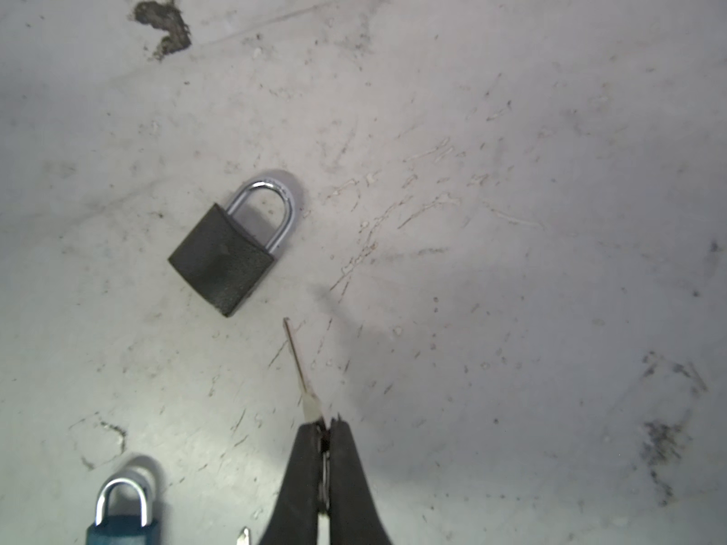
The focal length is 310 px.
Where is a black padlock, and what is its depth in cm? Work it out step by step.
Location: (221, 260)
Edges: (196, 290), (284, 185)
Apparent size = sqrt((284 - 196)^2 + (290 - 185)^2) = 137 px
Real size: about 5.0 cm
Distance = focal length * real size / apparent size = 310 * 5.0 / 137 = 11.3 cm
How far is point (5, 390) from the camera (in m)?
0.130
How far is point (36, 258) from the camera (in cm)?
13.3
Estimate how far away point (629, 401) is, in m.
0.112
